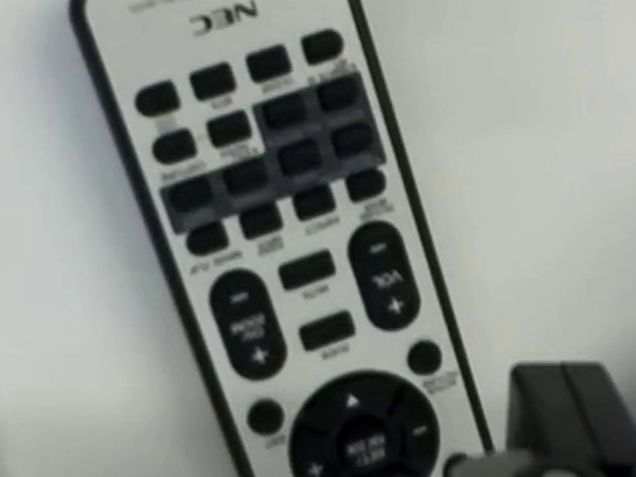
Report the depth value at the NEC remote control at (293, 272).
Answer:
8.2 inches
Give me the depth of the spot at pixel (336, 197).
Answer:
8.2 inches
Of the spot at pixel (582, 398) and the spot at pixel (323, 244), which one is farther from the camera?
Answer:
the spot at pixel (323, 244)
Compute the depth of the spot at pixel (215, 178) in camera coordinates.
Answer:
8.0 inches
How much is the distance from the NEC remote control at (293, 272) to the spot at pixel (499, 26)?
Answer:
2.7 inches
